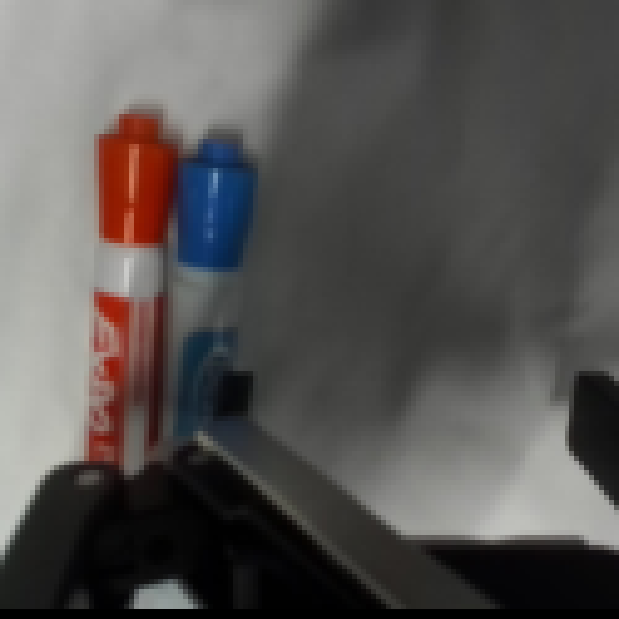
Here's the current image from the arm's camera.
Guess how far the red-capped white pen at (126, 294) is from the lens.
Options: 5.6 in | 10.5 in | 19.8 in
5.6 in

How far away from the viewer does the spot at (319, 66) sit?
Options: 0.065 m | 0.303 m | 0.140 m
0.140 m

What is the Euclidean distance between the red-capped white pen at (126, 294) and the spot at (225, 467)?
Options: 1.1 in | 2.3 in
2.3 in

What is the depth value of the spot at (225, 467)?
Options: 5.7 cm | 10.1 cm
10.1 cm

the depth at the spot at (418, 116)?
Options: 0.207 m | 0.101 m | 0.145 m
0.145 m

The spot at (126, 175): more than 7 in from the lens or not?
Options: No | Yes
No

